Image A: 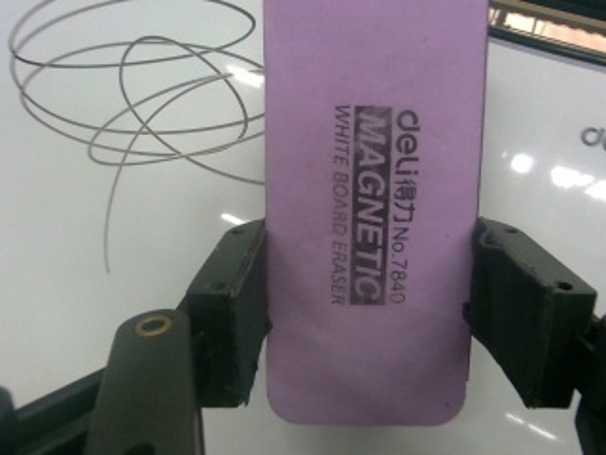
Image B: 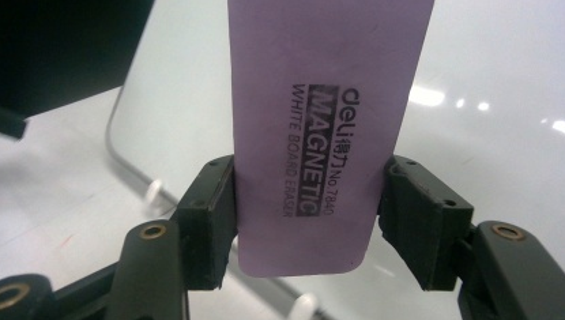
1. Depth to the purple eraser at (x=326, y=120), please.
It's about 81 mm away.
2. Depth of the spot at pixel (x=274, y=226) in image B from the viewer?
Roughly 98 mm from the viewpoint.
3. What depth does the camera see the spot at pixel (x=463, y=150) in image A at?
Close to 88 mm.
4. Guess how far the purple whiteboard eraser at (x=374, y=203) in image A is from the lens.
The depth is 92 mm.
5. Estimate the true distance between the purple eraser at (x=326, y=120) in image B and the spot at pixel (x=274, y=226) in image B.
Approximately 40 mm.
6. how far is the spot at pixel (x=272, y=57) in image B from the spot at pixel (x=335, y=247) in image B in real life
67 mm or so.
